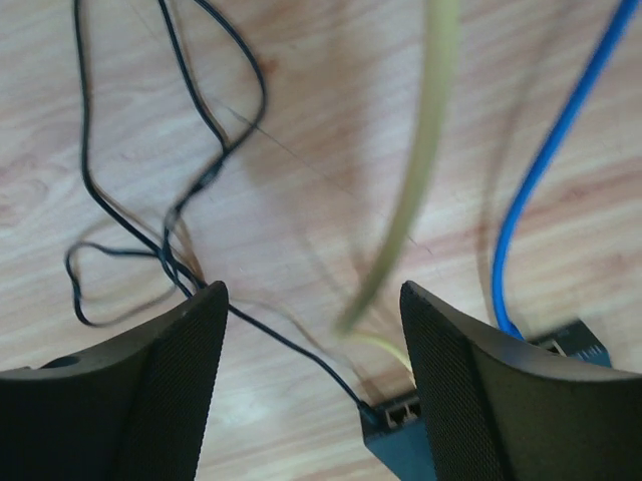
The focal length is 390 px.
does the camera sit more than 100 mm from the spot at x=332, y=328
yes
What's the as-the-crow-flies distance from the spot at x=397, y=268 to the spot at x=198, y=221?
approx. 110 mm
Can you tell how far the spot at x=159, y=194 is from the camera?
approx. 186 mm
What depth does the camera see the spot at x=198, y=221 at?
approx. 195 mm
Is it more than 30 mm from the camera to the spot at x=521, y=414?
yes
The spot at x=176, y=136 vs the spot at x=397, y=268: is the first one nearer the camera?
yes
In this picture, how far from the camera is the spot at x=466, y=47?
approx. 158 mm
How far is the spot at x=521, y=414 away from the spot at x=176, y=136?
approx. 163 mm
